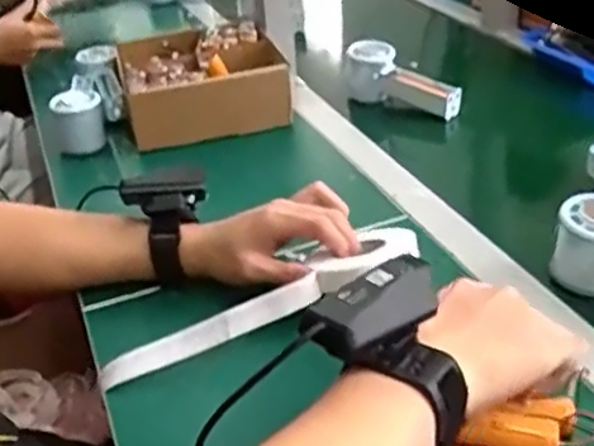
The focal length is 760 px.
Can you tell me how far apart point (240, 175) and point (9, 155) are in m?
0.594

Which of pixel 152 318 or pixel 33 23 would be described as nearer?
pixel 152 318

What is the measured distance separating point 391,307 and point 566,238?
0.274 meters

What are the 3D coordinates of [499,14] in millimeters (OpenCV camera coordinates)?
(294, -302, 1108)

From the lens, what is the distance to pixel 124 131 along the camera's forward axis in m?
0.903

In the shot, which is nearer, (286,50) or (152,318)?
(152,318)

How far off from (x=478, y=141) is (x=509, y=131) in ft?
0.200

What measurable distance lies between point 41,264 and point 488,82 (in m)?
0.774

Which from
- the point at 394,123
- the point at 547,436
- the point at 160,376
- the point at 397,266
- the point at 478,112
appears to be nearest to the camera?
the point at 397,266

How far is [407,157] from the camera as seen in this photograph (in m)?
1.297

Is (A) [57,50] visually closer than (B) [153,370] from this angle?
No

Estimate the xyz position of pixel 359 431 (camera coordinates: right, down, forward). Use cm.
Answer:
(2.5, 8.4, 30.4)

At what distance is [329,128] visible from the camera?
892 millimetres

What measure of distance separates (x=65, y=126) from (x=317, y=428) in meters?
0.648

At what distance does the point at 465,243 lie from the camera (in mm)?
687

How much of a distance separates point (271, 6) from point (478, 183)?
1.600 ft

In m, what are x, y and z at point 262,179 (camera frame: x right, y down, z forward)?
(-0.040, -0.051, 0.889)

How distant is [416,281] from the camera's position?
14.50 inches

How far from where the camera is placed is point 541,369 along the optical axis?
404 mm

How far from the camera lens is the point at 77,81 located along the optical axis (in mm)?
954

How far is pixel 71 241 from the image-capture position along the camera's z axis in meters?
0.643

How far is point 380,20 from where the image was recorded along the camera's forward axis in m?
1.873

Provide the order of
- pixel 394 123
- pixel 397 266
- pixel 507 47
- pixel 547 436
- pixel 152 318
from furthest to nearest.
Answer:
pixel 507 47 → pixel 394 123 → pixel 152 318 → pixel 547 436 → pixel 397 266
